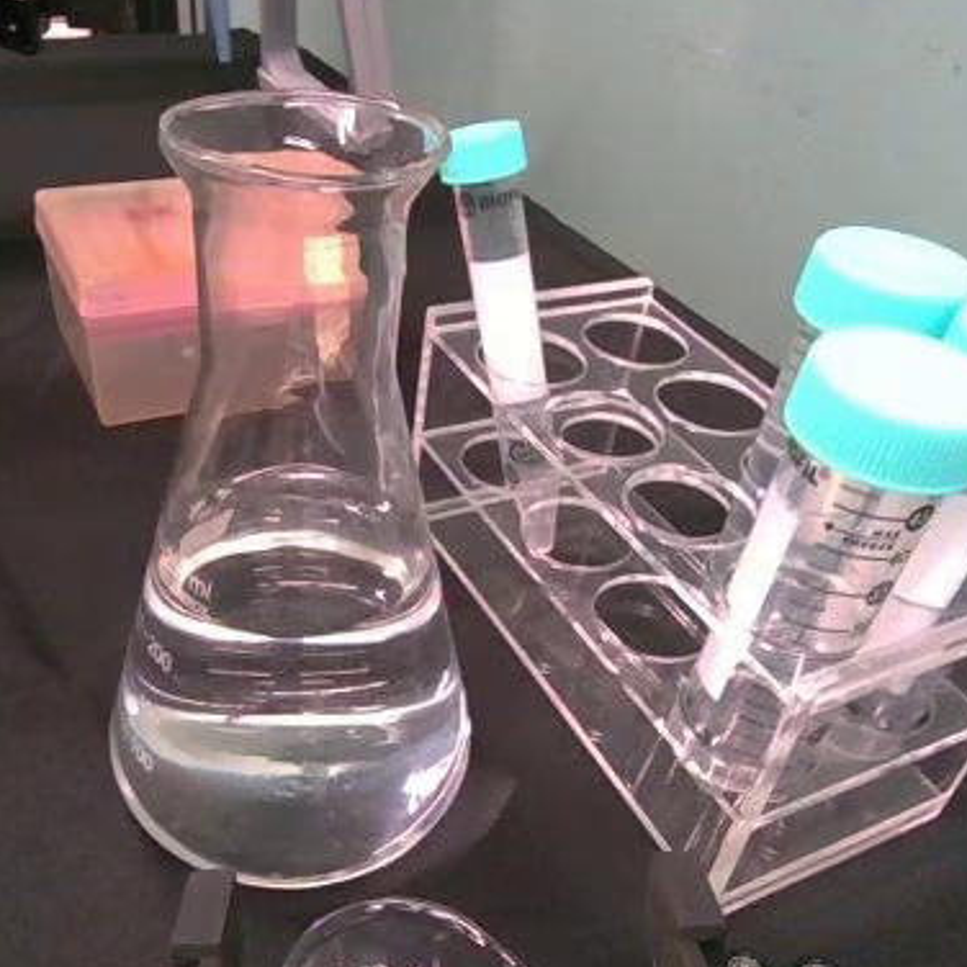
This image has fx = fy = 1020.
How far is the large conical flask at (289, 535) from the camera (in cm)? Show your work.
True size ≈ 15.8 cm
Edge pixels: (289, 93), (289, 885)
Size in pixels = 885 - 93 = 792 px
Distance from the camera = focal length × true size / size in pixels = 1020 × 15.8 / 792 = 20.3 cm
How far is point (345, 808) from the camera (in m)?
0.21
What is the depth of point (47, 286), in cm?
43.0
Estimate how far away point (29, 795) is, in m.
0.24
